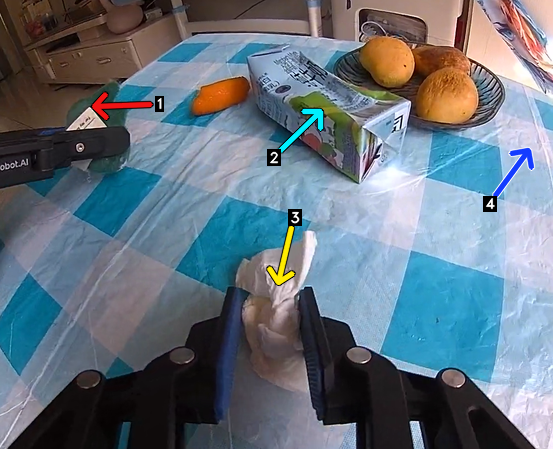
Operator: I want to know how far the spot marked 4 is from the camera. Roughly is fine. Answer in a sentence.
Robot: By my estimate, the spot marked 4 is 18 centimeters from the camera.
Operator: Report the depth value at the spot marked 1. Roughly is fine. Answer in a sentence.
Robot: The camera sees the spot marked 1 at a depth of 17 centimeters.
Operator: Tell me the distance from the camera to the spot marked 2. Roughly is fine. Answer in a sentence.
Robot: The spot marked 2 lies at roughly 16 centimeters from the camera.
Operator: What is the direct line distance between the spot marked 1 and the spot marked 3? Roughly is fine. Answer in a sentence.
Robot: Measured in 3D, the distance from the spot marked 1 to the spot marked 3 is 17 centimeters.
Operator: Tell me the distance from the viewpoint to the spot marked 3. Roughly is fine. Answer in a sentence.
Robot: In camera coordinates, the spot marked 3 has a depth of 12 centimeters.
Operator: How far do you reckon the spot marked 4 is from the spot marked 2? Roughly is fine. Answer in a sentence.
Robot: Measured in 3D, the distance from the spot marked 4 to the spot marked 2 is 17 centimeters.
